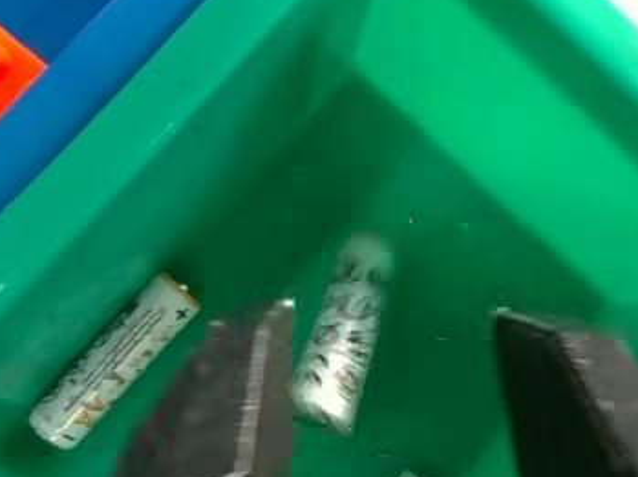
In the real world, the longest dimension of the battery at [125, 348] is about 0.049 m.
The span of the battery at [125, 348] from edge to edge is 0.013 m.
